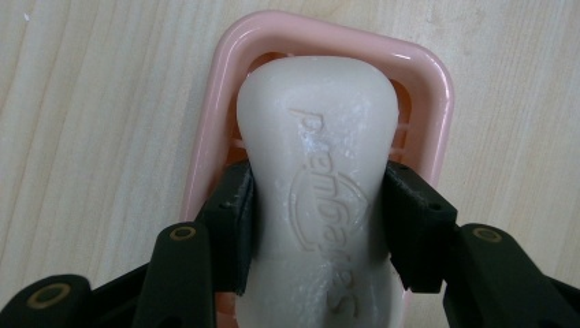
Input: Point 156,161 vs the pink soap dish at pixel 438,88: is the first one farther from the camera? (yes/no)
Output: Yes.
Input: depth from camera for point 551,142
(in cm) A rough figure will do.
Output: 14
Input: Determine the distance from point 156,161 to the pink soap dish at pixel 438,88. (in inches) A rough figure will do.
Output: 5
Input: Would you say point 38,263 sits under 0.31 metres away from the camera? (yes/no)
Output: Yes.
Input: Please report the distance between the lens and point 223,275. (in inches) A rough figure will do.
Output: 3
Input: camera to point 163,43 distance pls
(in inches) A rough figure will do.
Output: 5
